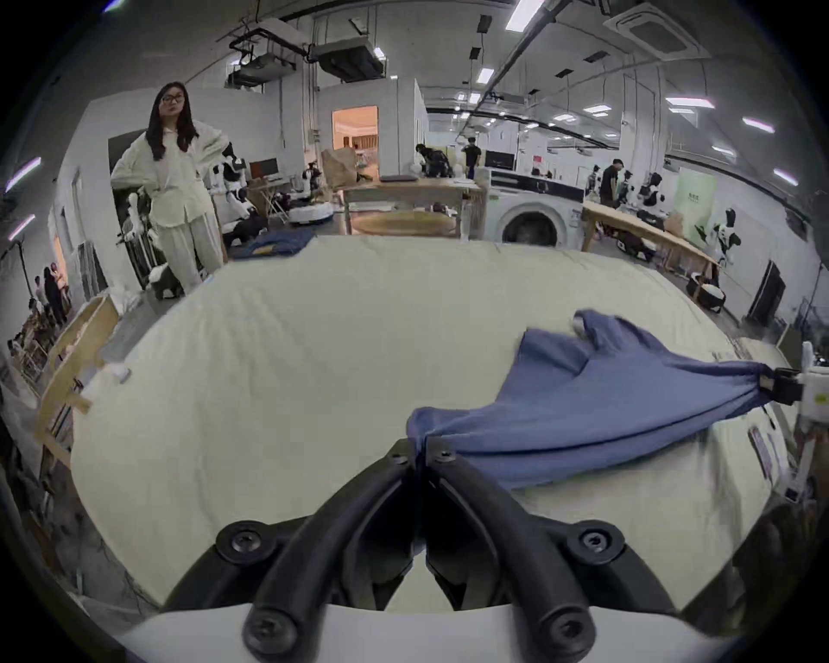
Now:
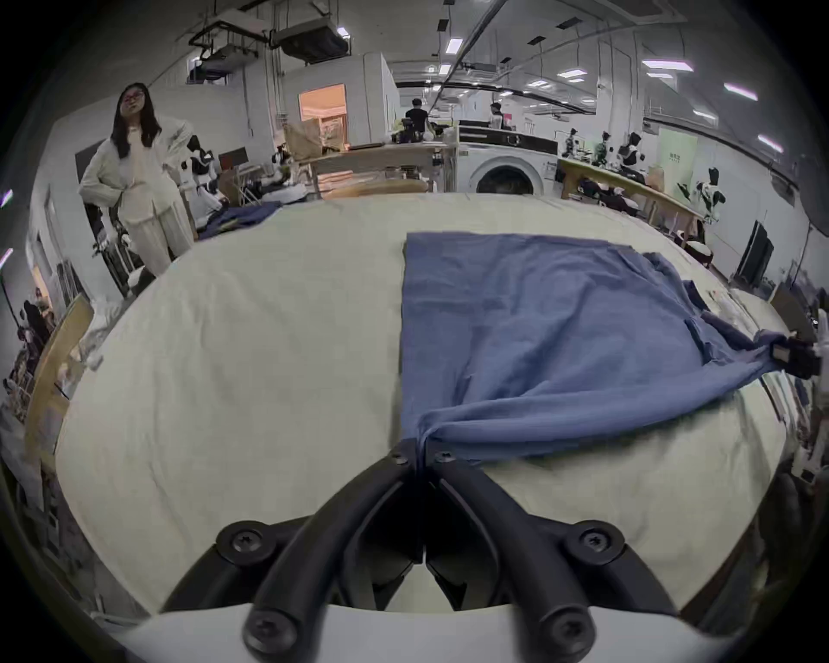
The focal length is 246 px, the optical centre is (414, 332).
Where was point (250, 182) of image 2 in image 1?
[279, 195]
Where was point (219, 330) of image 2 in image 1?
[266, 378]
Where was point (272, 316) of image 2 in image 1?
[320, 374]
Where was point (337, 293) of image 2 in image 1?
[382, 358]
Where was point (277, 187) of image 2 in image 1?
[305, 203]
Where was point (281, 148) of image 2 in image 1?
[312, 165]
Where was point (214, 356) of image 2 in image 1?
[264, 406]
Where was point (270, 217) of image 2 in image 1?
[305, 250]
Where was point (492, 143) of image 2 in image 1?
[522, 189]
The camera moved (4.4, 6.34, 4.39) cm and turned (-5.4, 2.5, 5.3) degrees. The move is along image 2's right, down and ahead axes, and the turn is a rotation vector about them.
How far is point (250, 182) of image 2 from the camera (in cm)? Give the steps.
Same point in image 1: (279, 195)
Lens distortion: too large to triangulate
Estimated depth ≈ 266.9 cm
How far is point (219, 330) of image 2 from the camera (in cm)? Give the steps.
Same point in image 1: (266, 378)
Lens distortion: too large to triangulate
Estimated depth ≈ 28.0 cm
